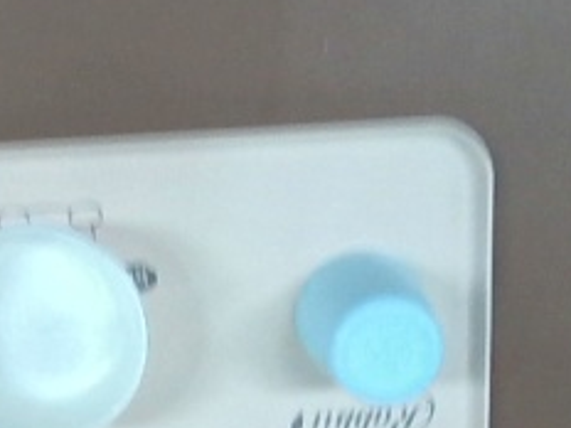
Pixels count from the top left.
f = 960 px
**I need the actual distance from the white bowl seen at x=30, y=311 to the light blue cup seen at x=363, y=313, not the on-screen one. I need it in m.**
about 0.189 m

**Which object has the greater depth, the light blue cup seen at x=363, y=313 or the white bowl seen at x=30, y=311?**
the white bowl

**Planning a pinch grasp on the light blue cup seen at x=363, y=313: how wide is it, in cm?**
about 6.0 cm

